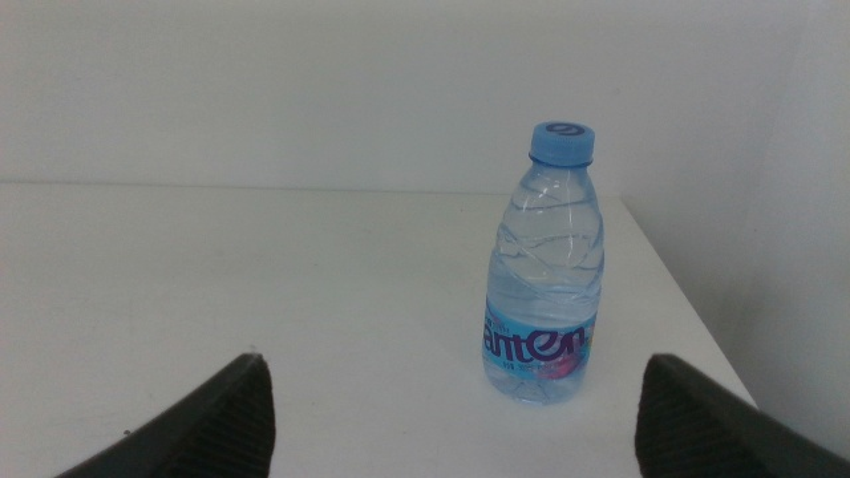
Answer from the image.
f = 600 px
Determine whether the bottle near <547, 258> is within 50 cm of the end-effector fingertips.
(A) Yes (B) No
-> A
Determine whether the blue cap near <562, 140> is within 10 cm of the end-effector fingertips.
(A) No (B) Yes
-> A
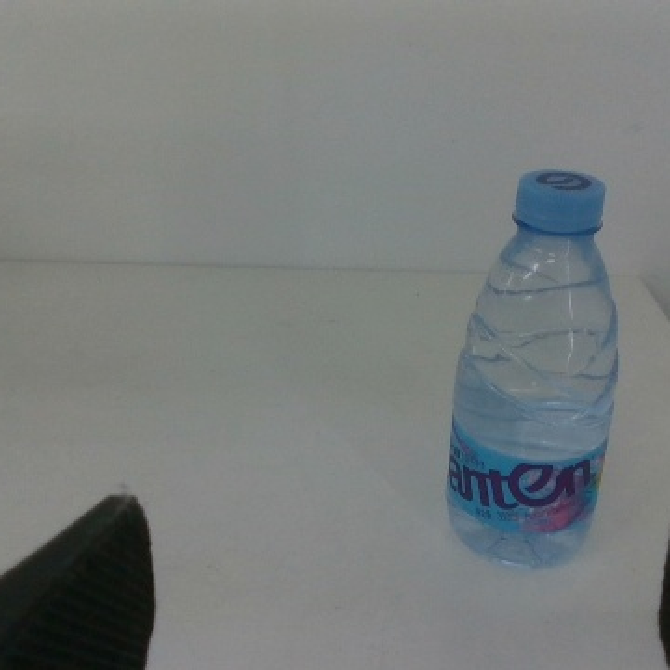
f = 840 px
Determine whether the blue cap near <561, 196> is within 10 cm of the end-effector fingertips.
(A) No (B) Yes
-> A
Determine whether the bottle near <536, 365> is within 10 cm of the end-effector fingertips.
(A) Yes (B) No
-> B
